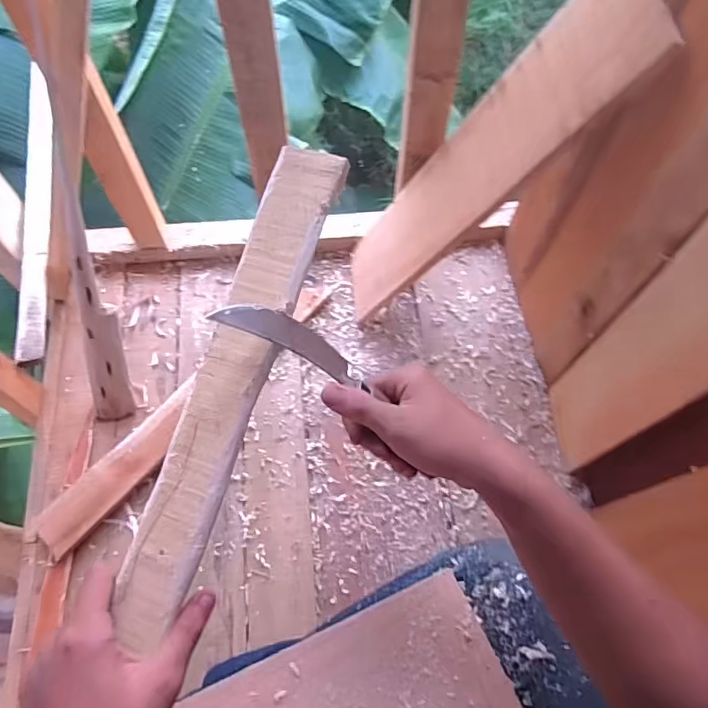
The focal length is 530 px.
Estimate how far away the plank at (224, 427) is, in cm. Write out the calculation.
Edges: (317, 152), (127, 650)
Physical span ~ 33.6 cm
Apparent span = sqrt((317 - 127)**2 + (650 - 152)**2) = 533 px
Distance = focal length * physical span / apparent span = 530 * 33.6 / 533 = 33.4 cm
